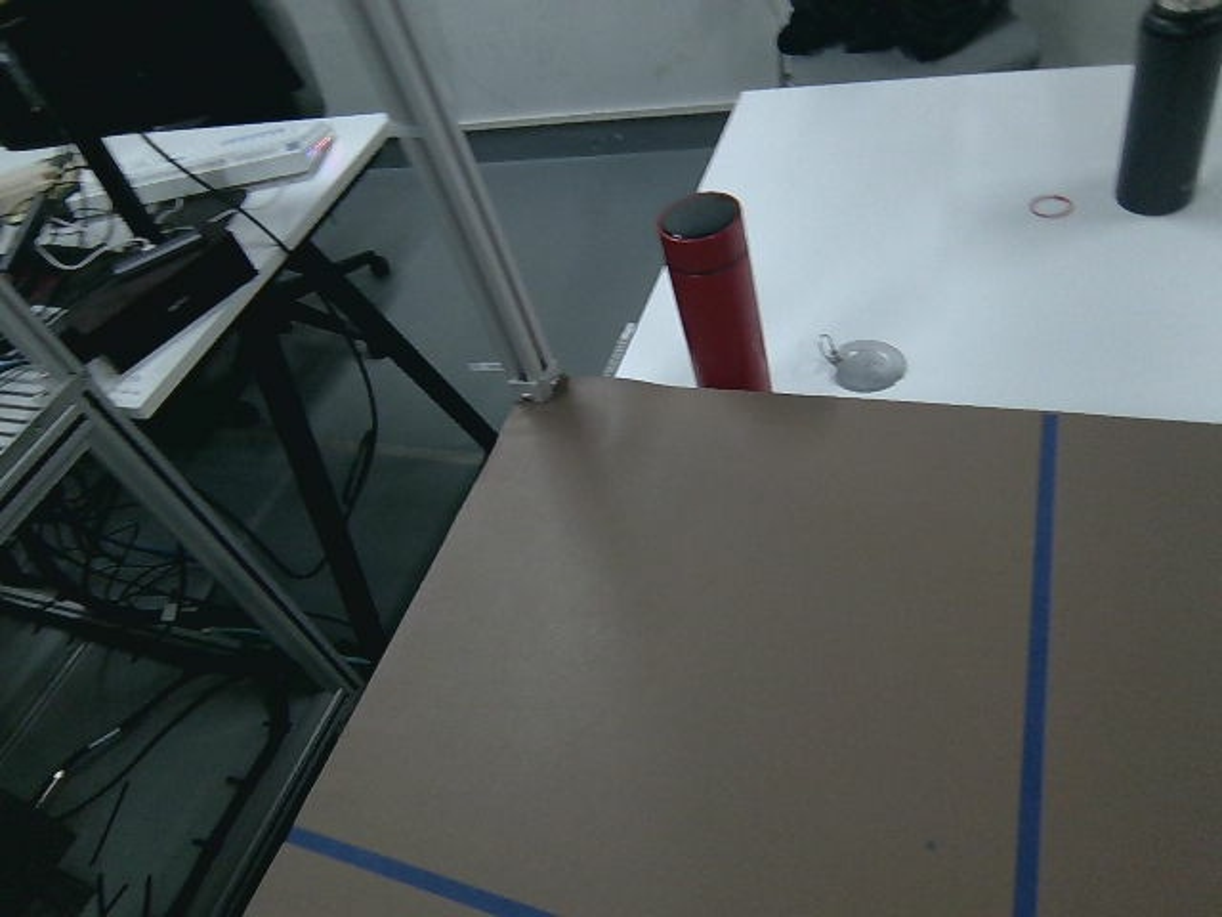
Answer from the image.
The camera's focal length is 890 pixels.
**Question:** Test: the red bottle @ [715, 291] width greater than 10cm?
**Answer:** no

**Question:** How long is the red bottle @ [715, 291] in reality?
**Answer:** approximately 16cm

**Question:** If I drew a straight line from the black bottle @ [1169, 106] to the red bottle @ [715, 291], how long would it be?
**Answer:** approximately 42cm

